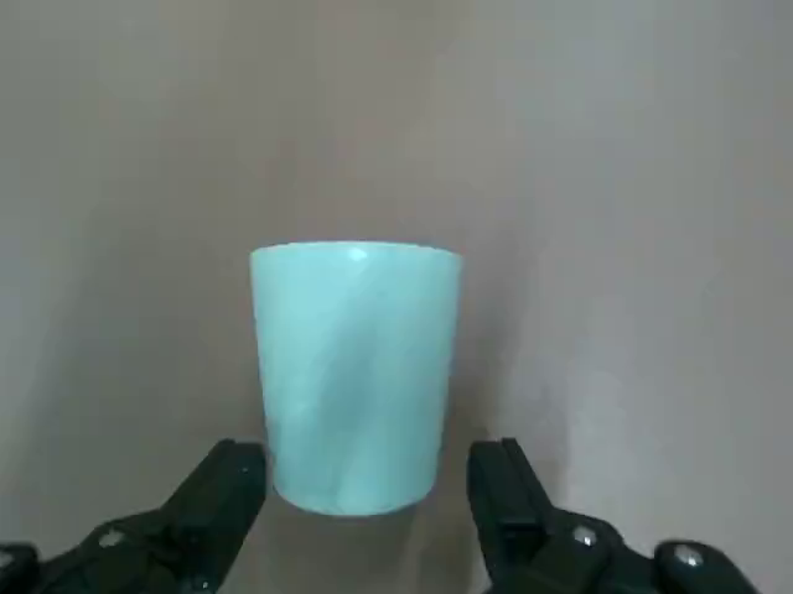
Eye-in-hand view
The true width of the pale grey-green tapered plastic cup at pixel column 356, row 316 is 6.0 centimetres.
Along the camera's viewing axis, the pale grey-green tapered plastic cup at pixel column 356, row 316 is 14.0 centimetres out.
